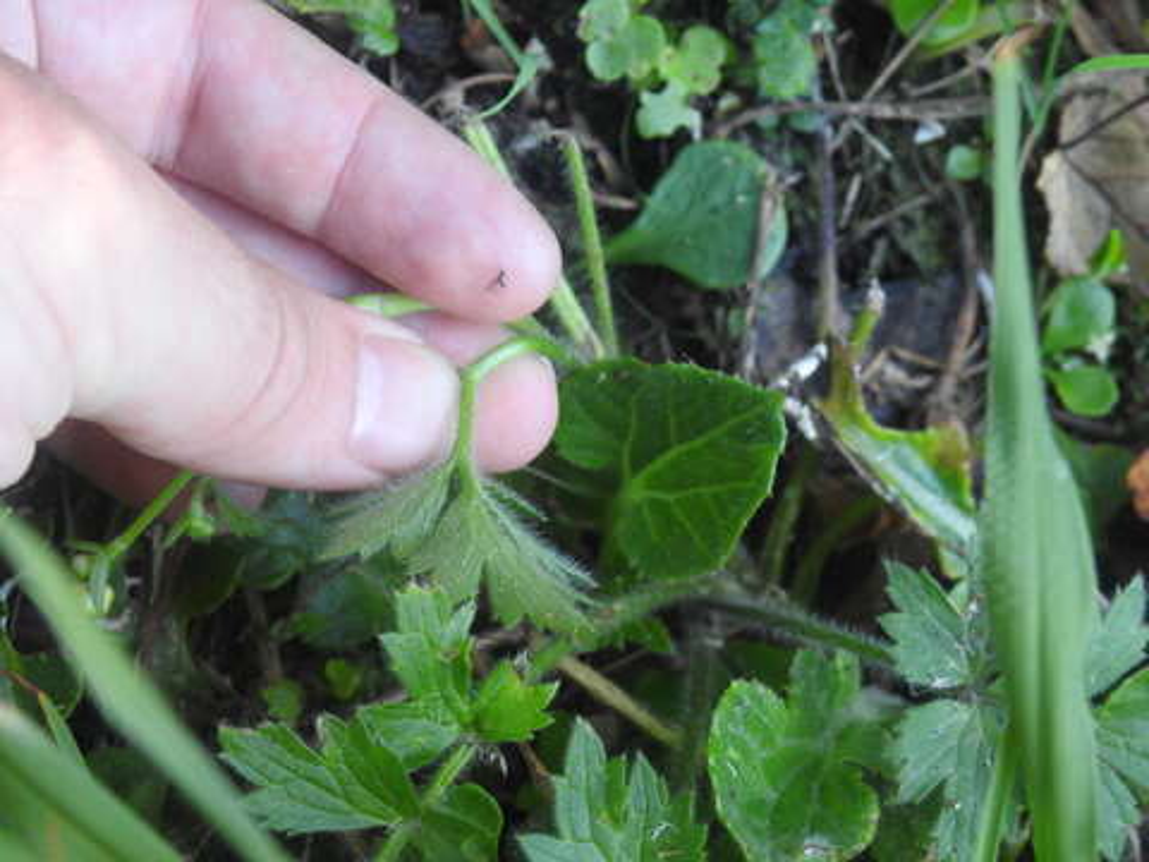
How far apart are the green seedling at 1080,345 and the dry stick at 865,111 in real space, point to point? Approximately 52 mm
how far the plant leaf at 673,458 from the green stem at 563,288 Approximately 30 mm
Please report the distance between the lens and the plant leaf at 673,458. Approximately 270 mm
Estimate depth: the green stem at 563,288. Approximately 280 mm
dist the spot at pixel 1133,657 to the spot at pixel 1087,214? Approximately 102 mm
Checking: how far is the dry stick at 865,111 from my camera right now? Approximately 318 mm
